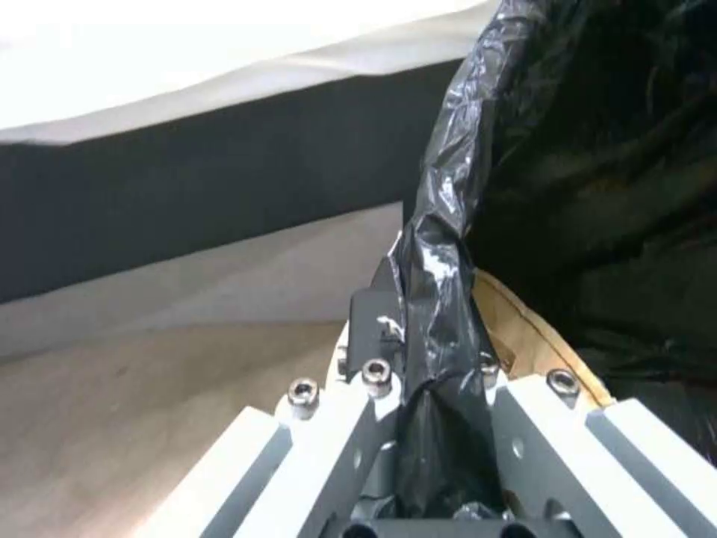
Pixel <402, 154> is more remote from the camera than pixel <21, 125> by seven inches.
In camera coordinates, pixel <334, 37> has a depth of eleven inches.
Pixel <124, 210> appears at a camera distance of twelve inches.
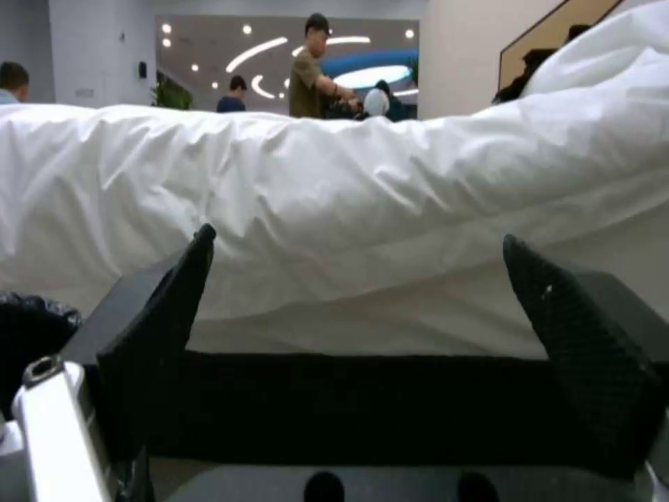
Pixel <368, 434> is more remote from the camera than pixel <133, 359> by fifteen inches.
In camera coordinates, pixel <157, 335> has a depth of three inches.
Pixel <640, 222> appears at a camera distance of sixteen inches.
